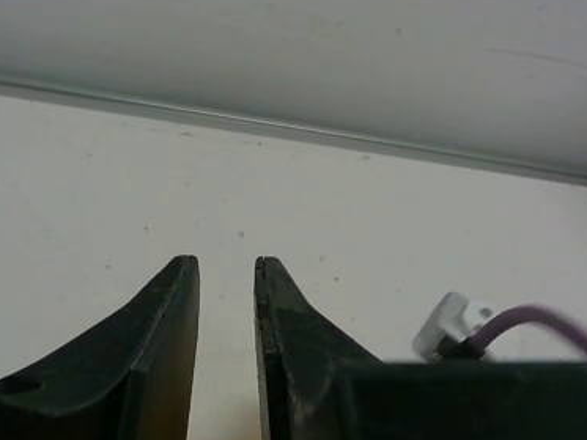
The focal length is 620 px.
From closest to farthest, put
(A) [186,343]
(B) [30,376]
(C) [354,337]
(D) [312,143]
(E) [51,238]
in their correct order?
(B) [30,376], (A) [186,343], (E) [51,238], (C) [354,337], (D) [312,143]

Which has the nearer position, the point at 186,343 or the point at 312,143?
the point at 186,343

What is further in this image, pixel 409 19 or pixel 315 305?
pixel 409 19

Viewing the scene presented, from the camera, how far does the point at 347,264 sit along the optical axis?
63.3 centimetres

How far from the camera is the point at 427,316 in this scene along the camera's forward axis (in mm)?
627

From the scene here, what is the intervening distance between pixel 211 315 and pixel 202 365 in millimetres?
50

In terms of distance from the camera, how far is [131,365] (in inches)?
3.18

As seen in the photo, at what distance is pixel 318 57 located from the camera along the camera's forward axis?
0.712 meters

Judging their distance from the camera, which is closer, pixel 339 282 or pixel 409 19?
pixel 339 282

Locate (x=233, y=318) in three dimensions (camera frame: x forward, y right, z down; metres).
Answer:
(0.544, -0.053, 0.086)

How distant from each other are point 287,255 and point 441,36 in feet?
1.069

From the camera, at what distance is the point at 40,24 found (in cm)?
61.6

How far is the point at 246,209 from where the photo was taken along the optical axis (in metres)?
0.631

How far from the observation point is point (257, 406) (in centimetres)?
50.0

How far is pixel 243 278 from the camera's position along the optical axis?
57.6 cm

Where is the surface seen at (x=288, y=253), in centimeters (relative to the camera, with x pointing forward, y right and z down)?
(61.4, -0.6, 3.3)

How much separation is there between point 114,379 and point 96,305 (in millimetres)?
455

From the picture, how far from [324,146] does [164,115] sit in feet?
0.640

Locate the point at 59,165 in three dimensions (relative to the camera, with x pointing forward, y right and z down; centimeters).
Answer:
(58.1, -22.8, -5.3)

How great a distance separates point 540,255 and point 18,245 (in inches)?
22.92

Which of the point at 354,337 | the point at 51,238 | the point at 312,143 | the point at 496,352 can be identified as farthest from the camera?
the point at 312,143

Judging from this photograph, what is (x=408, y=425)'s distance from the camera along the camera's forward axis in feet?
0.109

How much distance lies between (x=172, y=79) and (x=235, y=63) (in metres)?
0.075
